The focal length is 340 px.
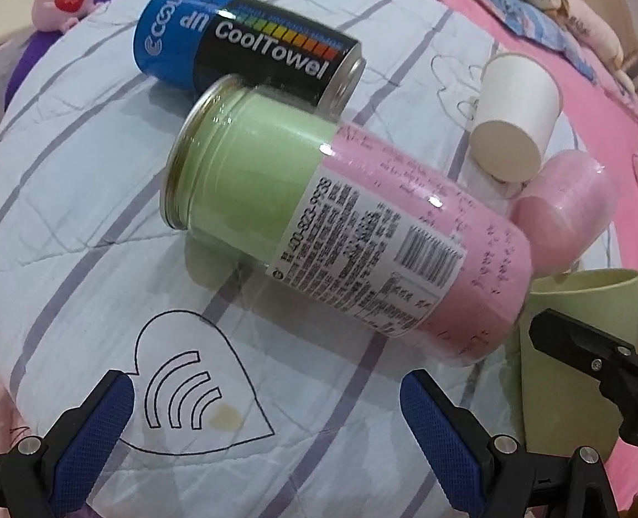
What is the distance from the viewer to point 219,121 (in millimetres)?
97

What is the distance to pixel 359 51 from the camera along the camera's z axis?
144mm

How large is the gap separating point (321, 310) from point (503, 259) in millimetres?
79

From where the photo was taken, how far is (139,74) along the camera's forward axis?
0.557ft

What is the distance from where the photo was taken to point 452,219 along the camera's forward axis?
0.10 metres

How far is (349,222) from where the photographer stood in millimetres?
100

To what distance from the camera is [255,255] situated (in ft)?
0.37

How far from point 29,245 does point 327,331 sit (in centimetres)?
14.9

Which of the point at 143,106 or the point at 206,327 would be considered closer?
the point at 206,327

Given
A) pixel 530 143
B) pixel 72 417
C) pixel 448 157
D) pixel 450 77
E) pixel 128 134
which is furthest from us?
pixel 450 77

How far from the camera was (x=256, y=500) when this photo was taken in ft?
0.37

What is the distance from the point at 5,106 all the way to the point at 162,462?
0.54m

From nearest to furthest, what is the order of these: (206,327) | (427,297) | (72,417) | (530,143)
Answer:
(72,417) < (427,297) < (206,327) < (530,143)

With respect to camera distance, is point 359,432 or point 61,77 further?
point 61,77

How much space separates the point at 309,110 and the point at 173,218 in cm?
6.1

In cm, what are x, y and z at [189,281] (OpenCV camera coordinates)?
(-5.4, 0.9, 13.7)

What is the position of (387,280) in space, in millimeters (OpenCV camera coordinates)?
(21, 7, 105)

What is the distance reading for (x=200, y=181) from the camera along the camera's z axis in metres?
0.10

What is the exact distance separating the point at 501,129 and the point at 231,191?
175mm

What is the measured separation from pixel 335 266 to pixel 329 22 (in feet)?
0.78

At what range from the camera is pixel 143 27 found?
0.420 feet

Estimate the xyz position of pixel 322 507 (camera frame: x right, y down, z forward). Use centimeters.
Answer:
(0.6, 10.6, 11.9)

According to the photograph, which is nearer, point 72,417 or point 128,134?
point 72,417
